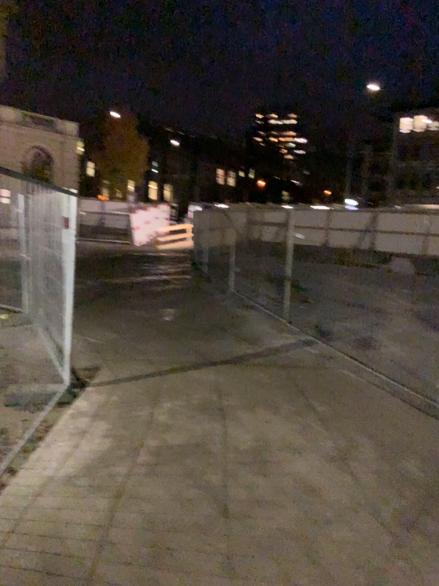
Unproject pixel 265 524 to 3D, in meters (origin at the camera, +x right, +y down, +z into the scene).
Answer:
(0.24, 1.21, 2.49)

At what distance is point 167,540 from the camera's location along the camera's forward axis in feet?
7.51

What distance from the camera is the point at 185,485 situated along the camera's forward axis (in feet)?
9.31

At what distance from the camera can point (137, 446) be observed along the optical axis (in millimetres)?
3344

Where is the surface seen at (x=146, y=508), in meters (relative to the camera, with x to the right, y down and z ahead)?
(-0.38, 1.16, 2.56)

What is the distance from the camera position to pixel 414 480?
3.05 metres

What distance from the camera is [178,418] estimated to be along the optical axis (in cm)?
398

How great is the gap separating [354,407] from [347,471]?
1.58m

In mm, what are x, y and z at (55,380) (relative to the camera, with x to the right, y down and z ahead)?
(-1366, 779, 4070)

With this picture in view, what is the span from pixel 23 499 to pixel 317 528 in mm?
1537

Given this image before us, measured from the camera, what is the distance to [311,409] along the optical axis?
4.49 metres

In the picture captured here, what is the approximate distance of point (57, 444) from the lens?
3277 millimetres

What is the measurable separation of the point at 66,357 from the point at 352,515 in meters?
2.57

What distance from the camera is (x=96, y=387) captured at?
4699 mm

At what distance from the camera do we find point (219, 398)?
15.3ft
